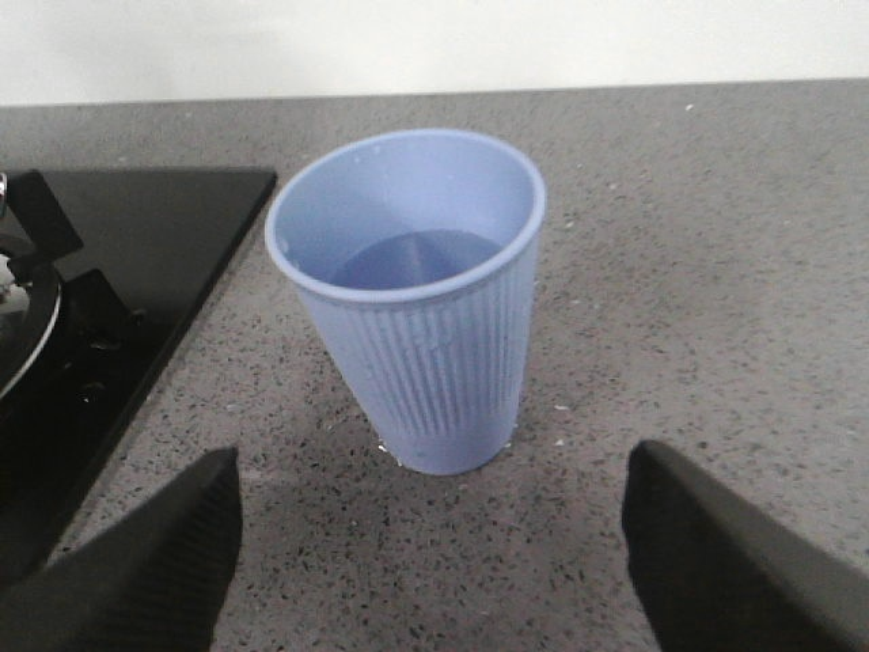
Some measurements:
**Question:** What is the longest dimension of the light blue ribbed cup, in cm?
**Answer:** 10.5 centimetres.

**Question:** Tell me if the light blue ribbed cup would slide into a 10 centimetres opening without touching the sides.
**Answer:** Yep.

